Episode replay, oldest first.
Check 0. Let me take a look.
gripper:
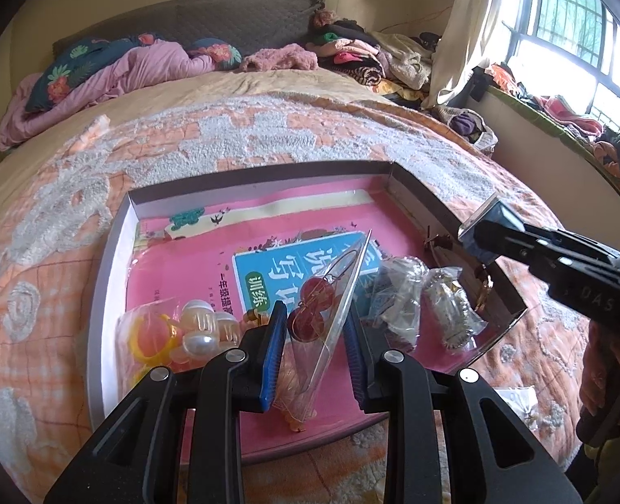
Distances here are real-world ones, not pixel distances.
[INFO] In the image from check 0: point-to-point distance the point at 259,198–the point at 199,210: 6.3 cm
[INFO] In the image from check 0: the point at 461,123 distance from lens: 114.3 cm
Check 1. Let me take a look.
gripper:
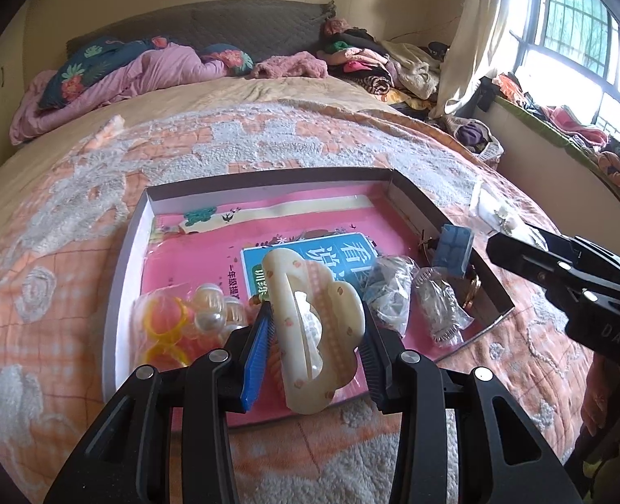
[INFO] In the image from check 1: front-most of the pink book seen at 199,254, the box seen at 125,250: the box
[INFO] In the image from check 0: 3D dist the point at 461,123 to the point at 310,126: 124.1 cm
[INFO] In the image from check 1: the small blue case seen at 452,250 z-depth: 19.6 cm
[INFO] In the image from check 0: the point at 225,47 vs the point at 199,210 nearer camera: the point at 199,210
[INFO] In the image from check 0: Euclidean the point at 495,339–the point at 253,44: 197.5 cm
